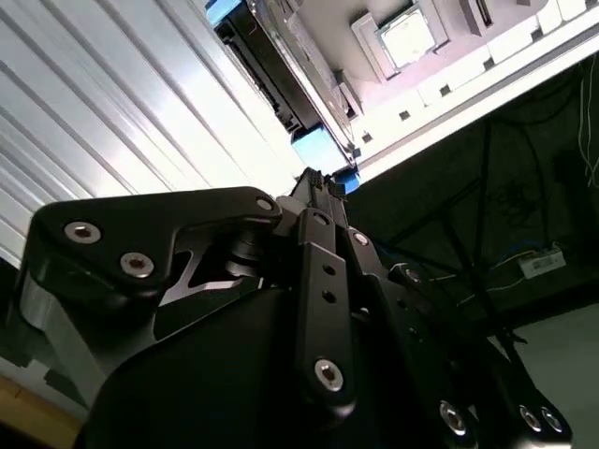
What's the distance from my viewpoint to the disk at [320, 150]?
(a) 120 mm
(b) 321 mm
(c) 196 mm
c
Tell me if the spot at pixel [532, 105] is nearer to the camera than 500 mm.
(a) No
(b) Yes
a
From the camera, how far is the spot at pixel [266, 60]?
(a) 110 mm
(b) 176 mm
b
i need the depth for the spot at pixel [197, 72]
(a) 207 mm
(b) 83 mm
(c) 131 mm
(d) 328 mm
d
